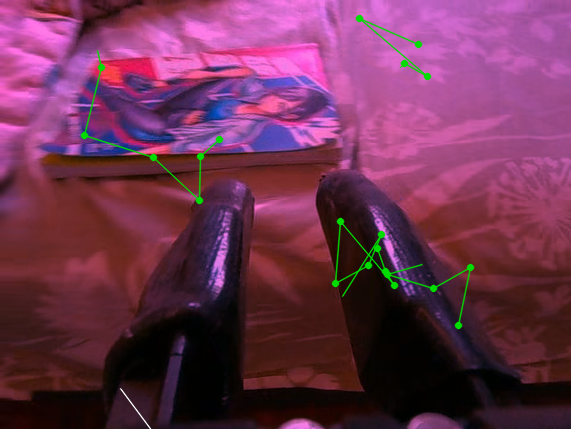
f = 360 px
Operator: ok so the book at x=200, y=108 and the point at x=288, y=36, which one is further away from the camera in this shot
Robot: The point at x=288, y=36 lies farther out.
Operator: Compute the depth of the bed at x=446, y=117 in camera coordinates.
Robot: 271 mm from the camera.
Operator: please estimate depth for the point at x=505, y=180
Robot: It's 236 mm away.
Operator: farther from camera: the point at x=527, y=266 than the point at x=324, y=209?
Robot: yes
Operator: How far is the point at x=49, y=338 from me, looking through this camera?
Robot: 290 mm from the camera.
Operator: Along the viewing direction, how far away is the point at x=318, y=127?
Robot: Estimated at 258 mm.
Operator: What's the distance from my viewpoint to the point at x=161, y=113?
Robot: It's roughly 276 mm from the lens.
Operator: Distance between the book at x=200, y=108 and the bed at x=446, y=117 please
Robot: Best guess: 190 mm.
